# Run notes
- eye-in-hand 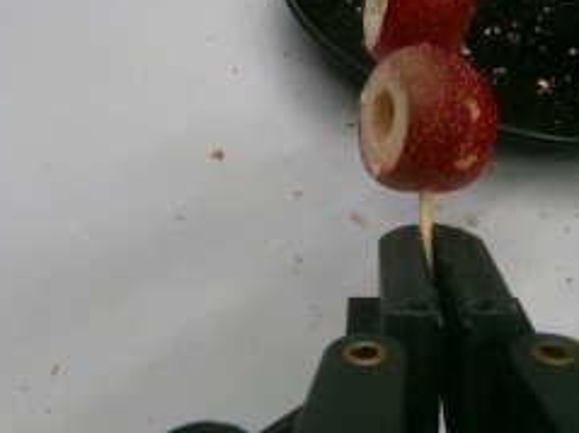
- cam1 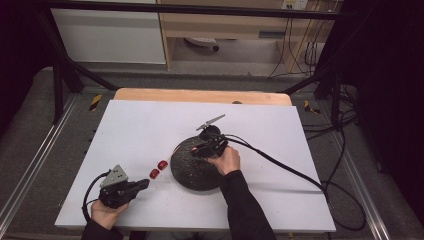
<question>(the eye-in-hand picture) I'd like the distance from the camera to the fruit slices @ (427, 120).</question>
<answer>8.2 centimeters.</answer>
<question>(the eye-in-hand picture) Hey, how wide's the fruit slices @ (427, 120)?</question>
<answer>2.5 centimeters.</answer>
